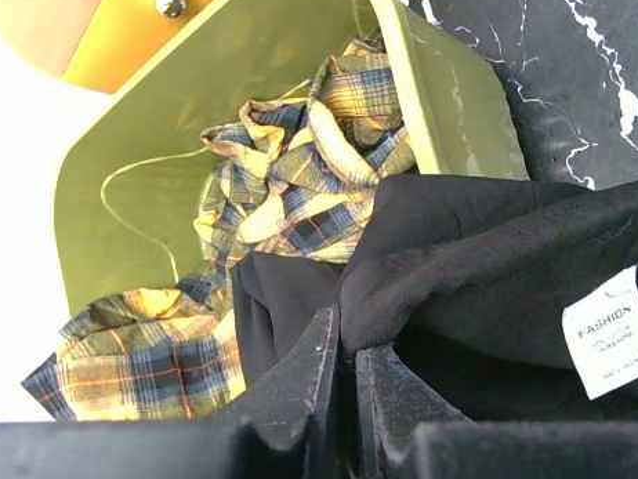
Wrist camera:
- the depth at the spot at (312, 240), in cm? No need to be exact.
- about 40 cm
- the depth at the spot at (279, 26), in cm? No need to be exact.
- about 34 cm
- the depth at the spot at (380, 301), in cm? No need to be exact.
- about 13 cm
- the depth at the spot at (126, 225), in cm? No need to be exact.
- about 52 cm
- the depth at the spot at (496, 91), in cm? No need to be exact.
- about 33 cm
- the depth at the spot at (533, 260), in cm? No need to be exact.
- about 15 cm
